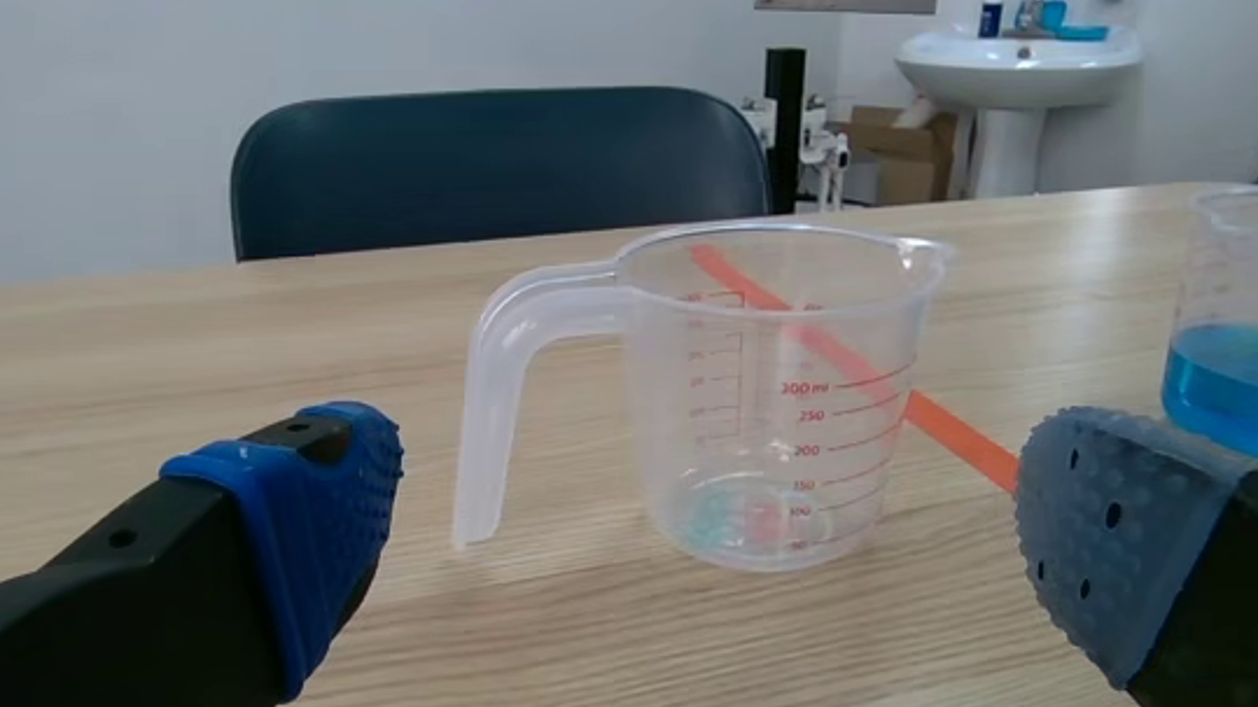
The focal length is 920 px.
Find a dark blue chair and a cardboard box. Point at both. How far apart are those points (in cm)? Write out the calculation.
Dark blue chair: pixel (500, 164), depth ~ 75.1 cm
Cardboard box: pixel (892, 138), depth ~ 254.4 cm
Difference across the image ~ 107.3 cm
Depth difference = 254.4 - 75.1 = 179.3 cm
Total distance = sqrt(difference across the image**2 + depth difference**2) = sqrt(107.3**2 + 179.3**2) = 209.0 cm
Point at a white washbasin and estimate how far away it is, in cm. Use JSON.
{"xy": [1023, 59], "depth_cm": 224.8}
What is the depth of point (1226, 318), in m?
0.315
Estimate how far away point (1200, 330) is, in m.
0.326
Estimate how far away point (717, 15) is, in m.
1.797
